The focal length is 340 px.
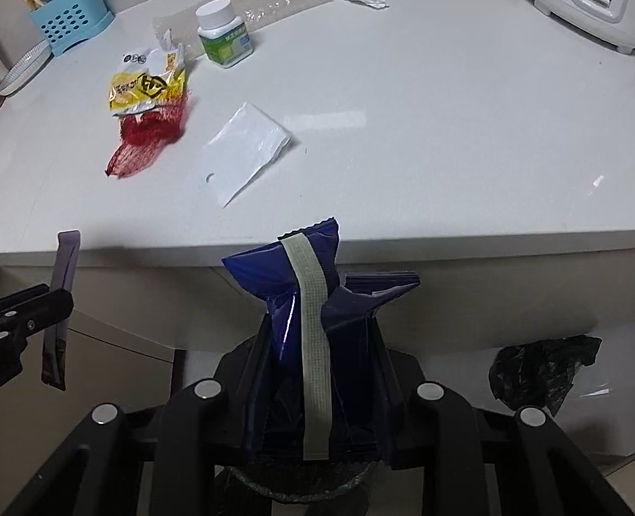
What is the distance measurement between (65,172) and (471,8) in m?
0.519

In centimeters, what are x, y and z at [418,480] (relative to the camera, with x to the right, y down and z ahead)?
(28.8, 65.2, 81.9)

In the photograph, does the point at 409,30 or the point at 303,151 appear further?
the point at 409,30

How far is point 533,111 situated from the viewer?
0.771 ft

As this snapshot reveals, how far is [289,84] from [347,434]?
0.927ft

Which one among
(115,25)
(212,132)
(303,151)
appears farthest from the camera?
(115,25)

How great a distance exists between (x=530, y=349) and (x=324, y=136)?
0.886m

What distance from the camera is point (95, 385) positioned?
2.012 ft

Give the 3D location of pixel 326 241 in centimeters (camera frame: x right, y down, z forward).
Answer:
(0.3, -0.6, 11.8)

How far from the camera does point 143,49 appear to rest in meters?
0.293

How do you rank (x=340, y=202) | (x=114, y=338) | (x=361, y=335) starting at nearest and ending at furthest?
(x=361, y=335) → (x=340, y=202) → (x=114, y=338)

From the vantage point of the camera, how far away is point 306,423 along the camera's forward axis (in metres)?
0.097

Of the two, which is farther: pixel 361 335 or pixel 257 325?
pixel 257 325

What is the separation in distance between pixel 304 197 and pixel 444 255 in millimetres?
104

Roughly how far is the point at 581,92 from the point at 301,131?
287 mm

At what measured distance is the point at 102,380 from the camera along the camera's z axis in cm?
63.6

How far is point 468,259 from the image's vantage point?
10.65 inches

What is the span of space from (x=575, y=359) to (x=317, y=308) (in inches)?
39.65

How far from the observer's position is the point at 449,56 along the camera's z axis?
27.5 centimetres

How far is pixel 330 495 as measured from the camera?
1.336 feet

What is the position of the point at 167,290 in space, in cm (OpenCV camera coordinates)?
(-18.4, 4.1, 39.1)

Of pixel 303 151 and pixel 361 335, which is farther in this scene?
pixel 303 151

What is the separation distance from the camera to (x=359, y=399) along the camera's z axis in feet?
0.329
